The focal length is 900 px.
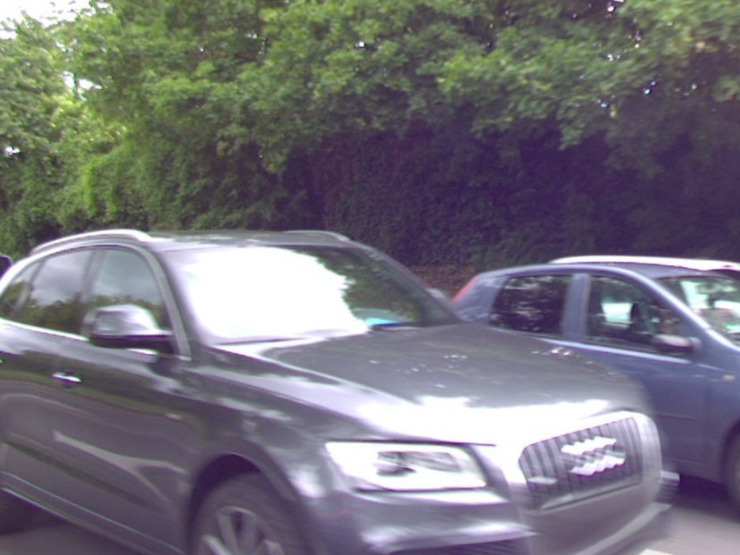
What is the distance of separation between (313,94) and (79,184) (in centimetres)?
2220

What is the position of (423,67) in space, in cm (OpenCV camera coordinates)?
(95, -346, 1515)

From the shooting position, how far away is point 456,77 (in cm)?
1604

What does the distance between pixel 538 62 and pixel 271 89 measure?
298 inches

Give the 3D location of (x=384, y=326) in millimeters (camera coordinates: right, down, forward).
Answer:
(79, 214, 4144)

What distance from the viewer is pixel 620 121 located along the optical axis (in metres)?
12.1

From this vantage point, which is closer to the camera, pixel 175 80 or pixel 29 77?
pixel 175 80

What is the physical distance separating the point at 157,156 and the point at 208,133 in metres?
7.09

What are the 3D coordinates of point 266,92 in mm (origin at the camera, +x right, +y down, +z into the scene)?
(-1765, -3216, 16368)

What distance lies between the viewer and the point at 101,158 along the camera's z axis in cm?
3970

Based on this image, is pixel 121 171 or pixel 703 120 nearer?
pixel 703 120

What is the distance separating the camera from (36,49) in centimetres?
4204

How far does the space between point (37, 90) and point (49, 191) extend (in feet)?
15.3

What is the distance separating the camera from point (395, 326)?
4.56 meters

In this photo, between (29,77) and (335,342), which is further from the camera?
(29,77)

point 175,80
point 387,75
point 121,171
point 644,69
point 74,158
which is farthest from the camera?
point 74,158

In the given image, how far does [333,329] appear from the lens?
5.29 m

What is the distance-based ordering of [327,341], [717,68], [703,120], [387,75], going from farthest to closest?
1. [387,75]
2. [703,120]
3. [717,68]
4. [327,341]

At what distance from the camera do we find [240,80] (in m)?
21.8

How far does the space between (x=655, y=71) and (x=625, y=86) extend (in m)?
0.47

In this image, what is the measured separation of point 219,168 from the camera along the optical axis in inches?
1014

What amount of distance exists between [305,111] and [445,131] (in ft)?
12.3

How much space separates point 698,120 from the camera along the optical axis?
13771 millimetres
